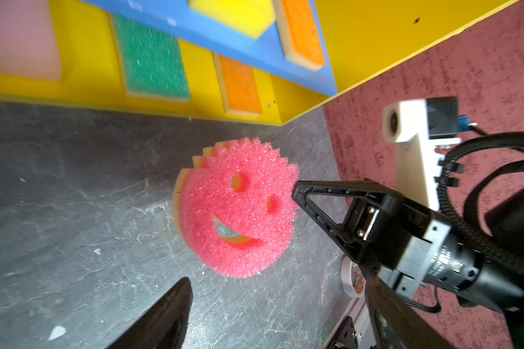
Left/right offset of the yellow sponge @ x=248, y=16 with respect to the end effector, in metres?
Roughly 0.023 metres to the left for the yellow sponge @ x=248, y=16.
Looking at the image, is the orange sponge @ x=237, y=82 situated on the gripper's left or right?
From what I can see, left.
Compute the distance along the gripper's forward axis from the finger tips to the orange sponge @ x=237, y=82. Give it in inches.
11.8 inches more.
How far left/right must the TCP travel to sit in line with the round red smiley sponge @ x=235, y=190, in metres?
Something like 0.031 metres to the left.
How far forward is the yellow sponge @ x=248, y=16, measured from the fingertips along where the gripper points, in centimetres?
Something like 14.7 centimetres.
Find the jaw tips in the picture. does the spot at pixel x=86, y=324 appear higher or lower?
In the picture, the spot at pixel x=86, y=324 appears lower than the jaw tips.
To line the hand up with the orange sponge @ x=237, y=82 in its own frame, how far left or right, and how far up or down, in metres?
To center the orange sponge @ x=237, y=82 on the tool axis, the gripper moves 0.065 metres to the left and 0.068 metres up.
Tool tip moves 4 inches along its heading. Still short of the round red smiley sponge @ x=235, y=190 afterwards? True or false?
false
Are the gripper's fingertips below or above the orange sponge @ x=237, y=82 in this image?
The gripper's fingertips appear below the orange sponge @ x=237, y=82 in the image.
